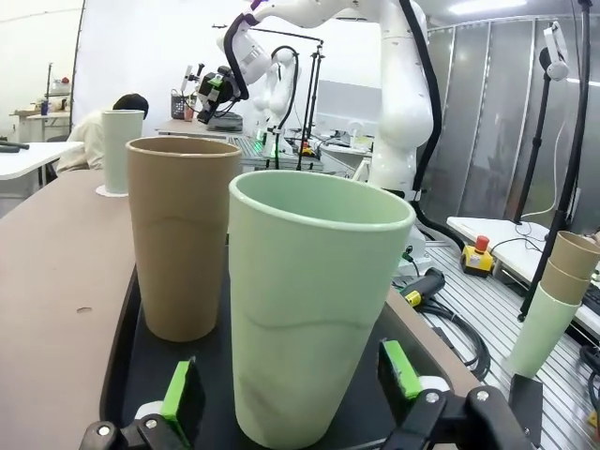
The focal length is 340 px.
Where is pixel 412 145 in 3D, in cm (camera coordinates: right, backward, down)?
(24.9, -67.7, -18.2)

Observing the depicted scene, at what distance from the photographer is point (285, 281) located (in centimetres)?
12.8

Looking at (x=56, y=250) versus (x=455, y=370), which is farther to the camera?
(x=56, y=250)

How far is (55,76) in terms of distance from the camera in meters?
3.221

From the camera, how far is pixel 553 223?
44.3 centimetres

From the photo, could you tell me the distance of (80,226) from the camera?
44.5 centimetres

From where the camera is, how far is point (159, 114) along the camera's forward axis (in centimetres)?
290.2

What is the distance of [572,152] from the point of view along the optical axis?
40.5cm

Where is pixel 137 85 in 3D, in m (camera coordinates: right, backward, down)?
(-1.460, -2.721, -1.353)

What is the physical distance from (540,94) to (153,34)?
11.370ft

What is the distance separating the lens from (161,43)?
8.749 ft

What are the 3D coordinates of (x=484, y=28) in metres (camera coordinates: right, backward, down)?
(1.899, -2.593, -2.035)

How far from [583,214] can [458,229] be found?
69.88 inches

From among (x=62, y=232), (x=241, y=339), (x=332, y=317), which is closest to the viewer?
(x=332, y=317)

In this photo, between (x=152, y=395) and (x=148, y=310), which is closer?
(x=152, y=395)

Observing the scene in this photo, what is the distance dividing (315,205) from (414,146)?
0.575m

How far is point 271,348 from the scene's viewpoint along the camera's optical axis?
0.480ft

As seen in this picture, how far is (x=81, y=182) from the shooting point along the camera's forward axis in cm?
64.0

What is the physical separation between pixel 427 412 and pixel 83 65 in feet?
11.344

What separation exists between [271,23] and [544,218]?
301.4 centimetres

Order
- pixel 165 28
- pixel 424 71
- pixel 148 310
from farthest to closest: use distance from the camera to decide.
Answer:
pixel 165 28 → pixel 424 71 → pixel 148 310

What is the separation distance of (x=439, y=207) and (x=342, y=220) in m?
3.753

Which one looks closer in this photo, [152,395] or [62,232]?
[152,395]
